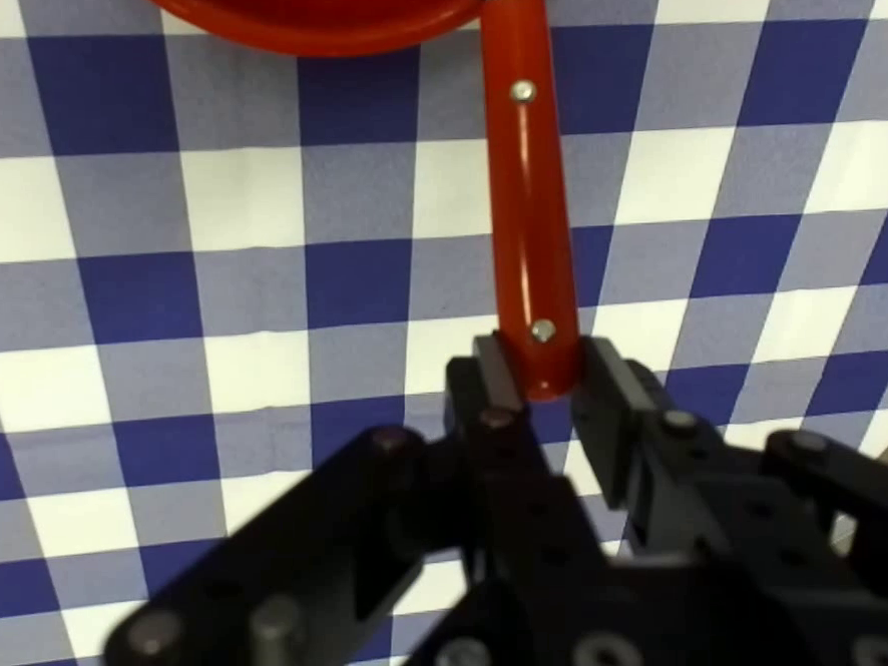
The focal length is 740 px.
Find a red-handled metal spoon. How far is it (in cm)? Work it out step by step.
Location: (527, 174)
Opposite edges: (489, 175), (562, 168)
Apparent span = √((562 - 489)² + (175 - 168)²) = 73 px
True span ≈ 1.6 cm
Depth = focal length × true span / apparent span = 740 × 1.6 / 73 = 16.2 cm
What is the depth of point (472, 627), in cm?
8.6
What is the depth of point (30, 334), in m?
0.29
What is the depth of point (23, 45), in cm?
23.9
